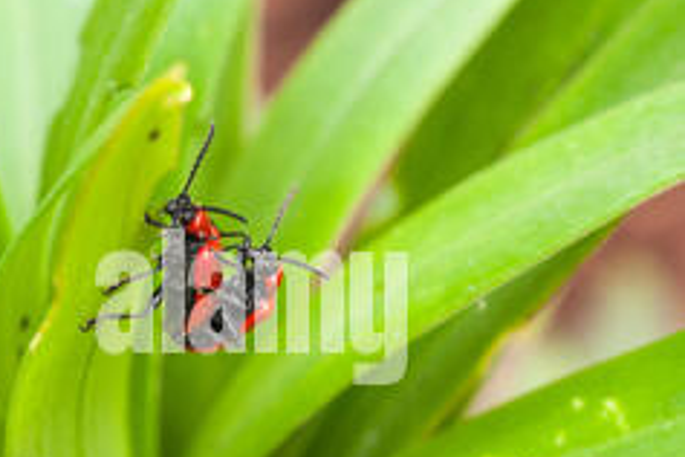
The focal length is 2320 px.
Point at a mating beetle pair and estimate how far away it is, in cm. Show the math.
Pixel: (212, 270)
Endpoints: (209, 351), (212, 125)
Apparent span = √((212 - 209)² + (351 - 125)²) = 226 px
True span ≈ 1.2 cm
Distance from the camera = focal length · true span / apparent span = 2320 · 1.2 / 226 = 12.3 cm
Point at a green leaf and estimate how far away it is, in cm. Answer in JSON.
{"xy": [93, 406], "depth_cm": 12.6}
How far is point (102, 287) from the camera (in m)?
0.117
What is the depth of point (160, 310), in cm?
12.4
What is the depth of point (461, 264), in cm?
12.4
